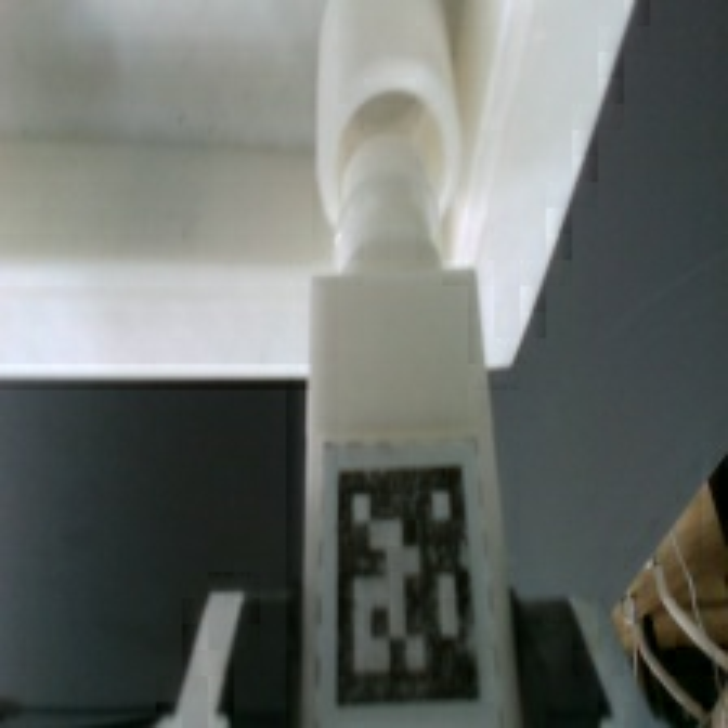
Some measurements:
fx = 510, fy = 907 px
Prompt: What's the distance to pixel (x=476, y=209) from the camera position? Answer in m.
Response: Its depth is about 0.127 m.

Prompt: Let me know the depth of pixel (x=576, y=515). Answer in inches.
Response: It's about 10.7 in away.

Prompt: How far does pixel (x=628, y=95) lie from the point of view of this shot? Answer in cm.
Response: Its depth is about 15.0 cm.

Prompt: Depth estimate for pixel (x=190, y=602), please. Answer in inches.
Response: Depth: 11.2 in.

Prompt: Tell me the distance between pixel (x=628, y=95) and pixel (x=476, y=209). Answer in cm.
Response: I'd say 5.8 cm.

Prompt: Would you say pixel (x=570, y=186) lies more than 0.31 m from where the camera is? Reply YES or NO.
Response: NO

